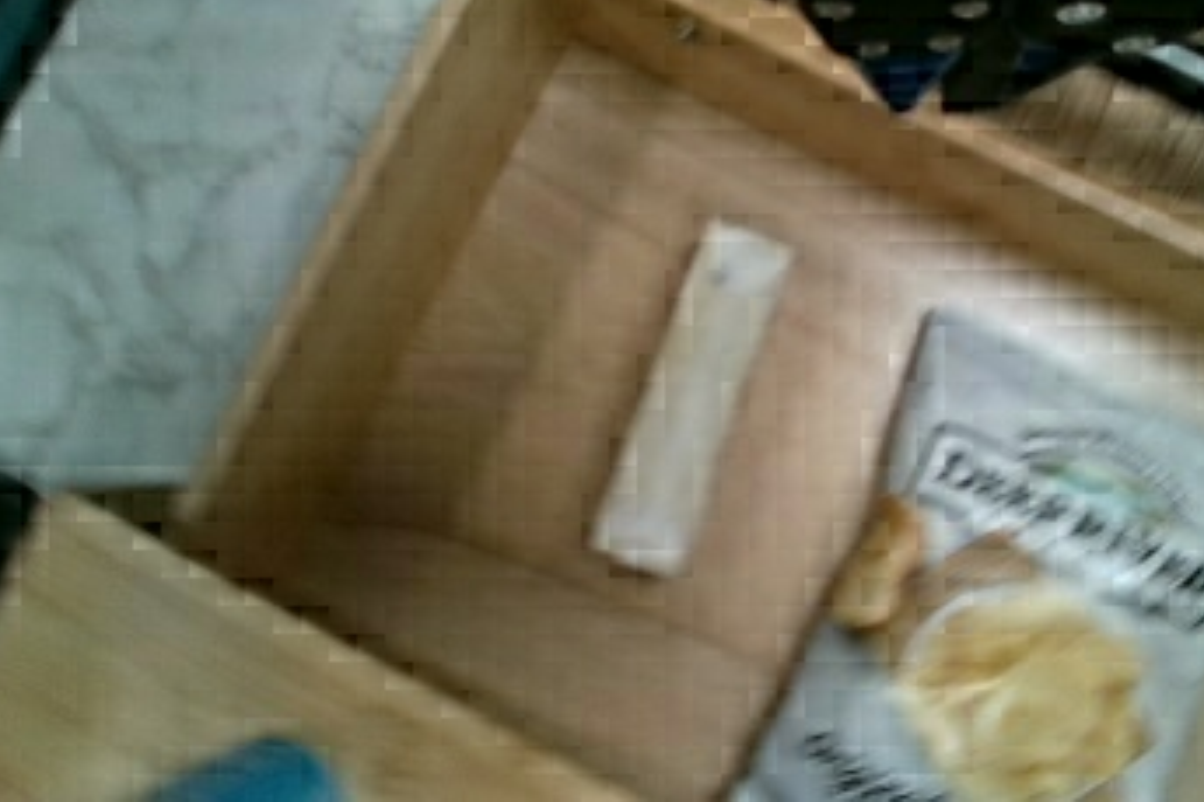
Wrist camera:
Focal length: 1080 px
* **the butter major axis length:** 118 mm.
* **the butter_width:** 31 mm.
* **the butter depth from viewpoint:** 355 mm.
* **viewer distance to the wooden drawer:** 342 mm.
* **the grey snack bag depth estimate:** 334 mm.
